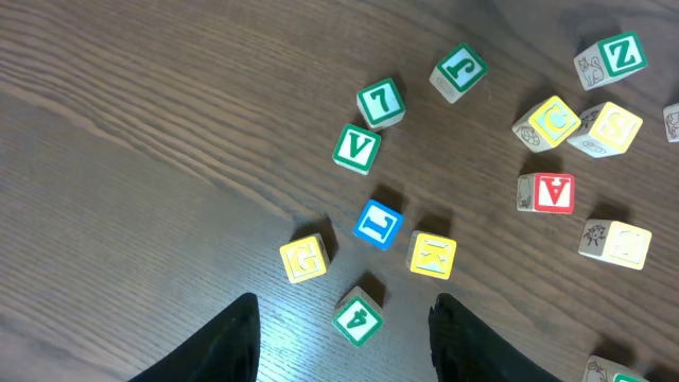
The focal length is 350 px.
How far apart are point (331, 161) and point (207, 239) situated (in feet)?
0.420

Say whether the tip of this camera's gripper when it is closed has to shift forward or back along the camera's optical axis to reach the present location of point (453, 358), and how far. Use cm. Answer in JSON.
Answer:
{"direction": "back", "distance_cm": 1.8}

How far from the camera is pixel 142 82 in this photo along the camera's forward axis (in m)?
0.310

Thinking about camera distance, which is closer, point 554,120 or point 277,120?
point 554,120

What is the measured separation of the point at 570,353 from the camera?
28.0cm

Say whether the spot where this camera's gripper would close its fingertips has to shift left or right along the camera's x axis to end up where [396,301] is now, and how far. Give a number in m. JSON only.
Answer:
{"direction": "right", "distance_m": 0.046}

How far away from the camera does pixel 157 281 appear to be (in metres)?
0.303

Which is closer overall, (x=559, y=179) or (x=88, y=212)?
(x=559, y=179)

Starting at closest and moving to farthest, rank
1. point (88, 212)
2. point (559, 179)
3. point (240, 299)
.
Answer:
point (240, 299), point (559, 179), point (88, 212)

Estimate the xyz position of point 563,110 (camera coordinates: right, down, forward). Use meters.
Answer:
(0.167, -0.061, 0.258)

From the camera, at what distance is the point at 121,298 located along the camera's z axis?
30.4cm

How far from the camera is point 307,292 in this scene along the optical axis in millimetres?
295

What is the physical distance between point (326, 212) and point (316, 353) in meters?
0.120

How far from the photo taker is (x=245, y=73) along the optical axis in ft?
0.999

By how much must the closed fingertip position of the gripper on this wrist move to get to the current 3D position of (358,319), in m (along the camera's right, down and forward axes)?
(0.013, 0.064, 0.166)

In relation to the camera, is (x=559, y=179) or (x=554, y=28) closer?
(x=559, y=179)

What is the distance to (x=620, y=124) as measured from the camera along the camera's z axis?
25.5cm

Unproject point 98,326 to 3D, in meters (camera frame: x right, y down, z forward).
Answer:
(-0.218, 0.121, 0.305)

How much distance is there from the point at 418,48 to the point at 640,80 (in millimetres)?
185

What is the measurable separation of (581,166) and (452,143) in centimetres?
10.8

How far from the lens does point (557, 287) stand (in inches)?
11.11

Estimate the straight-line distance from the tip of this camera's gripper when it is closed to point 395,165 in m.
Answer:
0.211

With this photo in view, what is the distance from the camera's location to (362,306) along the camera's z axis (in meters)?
0.261

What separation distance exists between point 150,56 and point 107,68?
1.64 inches

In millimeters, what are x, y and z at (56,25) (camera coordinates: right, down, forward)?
(-266, -154, 317)

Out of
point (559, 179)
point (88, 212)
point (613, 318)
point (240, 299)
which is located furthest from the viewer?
point (88, 212)

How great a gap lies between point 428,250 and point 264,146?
0.162m
